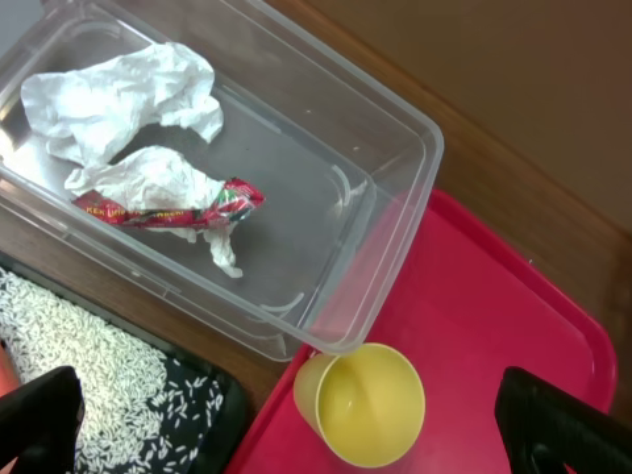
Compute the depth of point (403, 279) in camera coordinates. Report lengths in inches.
15.7 in

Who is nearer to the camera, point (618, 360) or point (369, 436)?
Point (369, 436)

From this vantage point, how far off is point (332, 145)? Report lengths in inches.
15.4 in

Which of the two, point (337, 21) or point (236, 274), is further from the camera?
Point (337, 21)

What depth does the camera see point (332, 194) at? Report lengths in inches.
15.4 in

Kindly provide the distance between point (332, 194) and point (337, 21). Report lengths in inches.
7.5 in

